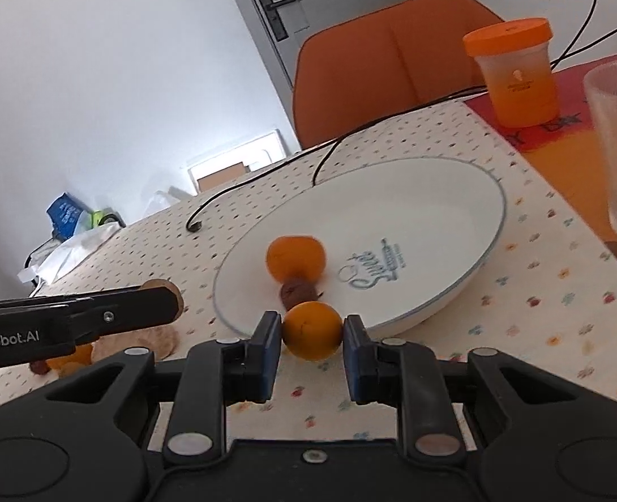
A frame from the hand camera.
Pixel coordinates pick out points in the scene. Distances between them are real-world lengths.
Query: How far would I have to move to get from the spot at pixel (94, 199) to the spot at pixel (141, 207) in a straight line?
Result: Approx. 28 centimetres
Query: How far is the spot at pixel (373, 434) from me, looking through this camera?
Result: Approx. 19 centimetres
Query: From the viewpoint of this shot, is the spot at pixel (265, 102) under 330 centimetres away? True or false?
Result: True
